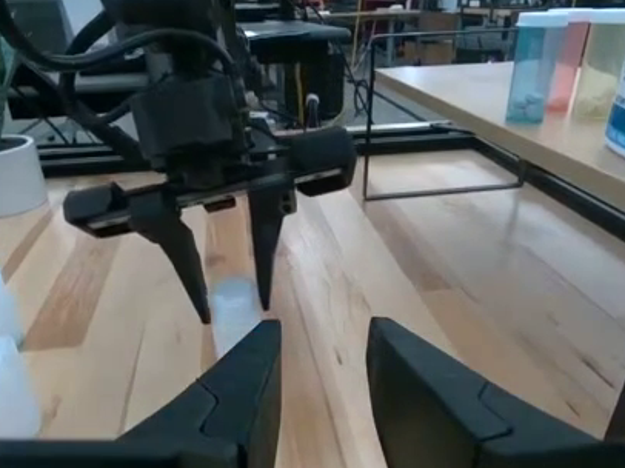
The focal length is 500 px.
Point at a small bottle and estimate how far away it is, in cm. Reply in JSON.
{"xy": [541, 26], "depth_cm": 28.9}
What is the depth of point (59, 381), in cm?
33.5
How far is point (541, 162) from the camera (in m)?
0.27
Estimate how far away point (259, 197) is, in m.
0.30
